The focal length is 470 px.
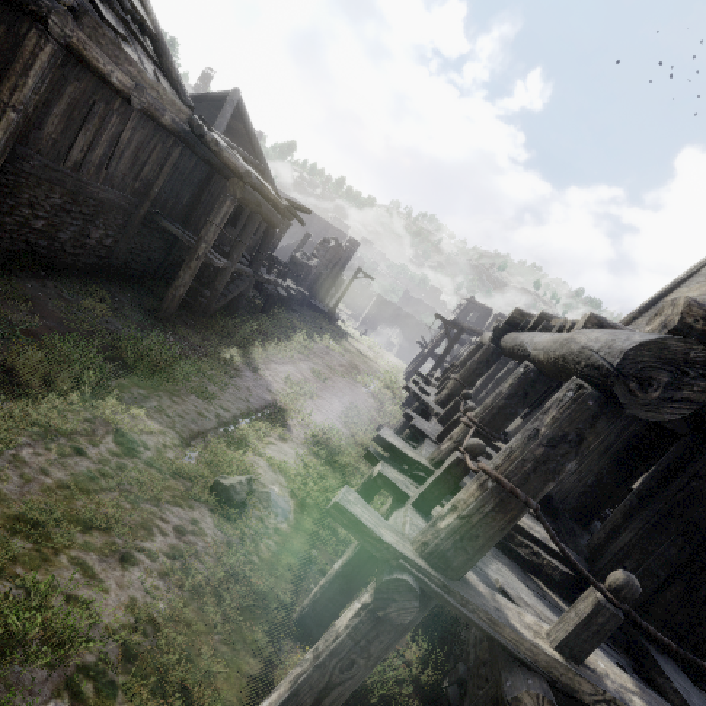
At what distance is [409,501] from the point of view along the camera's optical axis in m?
4.77

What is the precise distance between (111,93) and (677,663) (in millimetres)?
13650

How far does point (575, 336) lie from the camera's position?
13.7 feet

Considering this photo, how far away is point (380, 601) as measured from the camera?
10.4 ft

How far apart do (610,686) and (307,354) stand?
55.7 ft

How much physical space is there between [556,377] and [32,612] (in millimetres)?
5202

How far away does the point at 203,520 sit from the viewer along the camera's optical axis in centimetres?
666

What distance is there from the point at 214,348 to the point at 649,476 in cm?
1144

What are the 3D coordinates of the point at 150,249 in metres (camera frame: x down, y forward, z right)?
(-3.34, 14.93, -6.50)

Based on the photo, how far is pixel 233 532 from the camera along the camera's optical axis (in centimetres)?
683

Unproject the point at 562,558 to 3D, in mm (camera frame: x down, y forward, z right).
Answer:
(2364, 5421, 2421)

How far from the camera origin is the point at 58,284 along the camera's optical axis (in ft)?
36.4

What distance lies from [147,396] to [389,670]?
20.0ft

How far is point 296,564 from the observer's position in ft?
23.6

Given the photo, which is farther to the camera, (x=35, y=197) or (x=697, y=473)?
(x=35, y=197)

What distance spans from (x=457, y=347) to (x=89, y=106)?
37.4m

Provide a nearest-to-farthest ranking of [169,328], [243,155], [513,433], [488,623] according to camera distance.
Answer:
1. [488,623]
2. [513,433]
3. [169,328]
4. [243,155]

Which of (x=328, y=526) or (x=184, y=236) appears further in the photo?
(x=184, y=236)

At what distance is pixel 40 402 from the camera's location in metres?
6.78

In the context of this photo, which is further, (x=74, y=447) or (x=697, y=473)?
(x=74, y=447)

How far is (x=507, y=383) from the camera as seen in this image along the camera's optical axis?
5.78 m

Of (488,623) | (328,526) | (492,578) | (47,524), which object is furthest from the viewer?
(328,526)

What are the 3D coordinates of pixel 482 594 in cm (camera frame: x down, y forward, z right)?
(179, 350, 96)
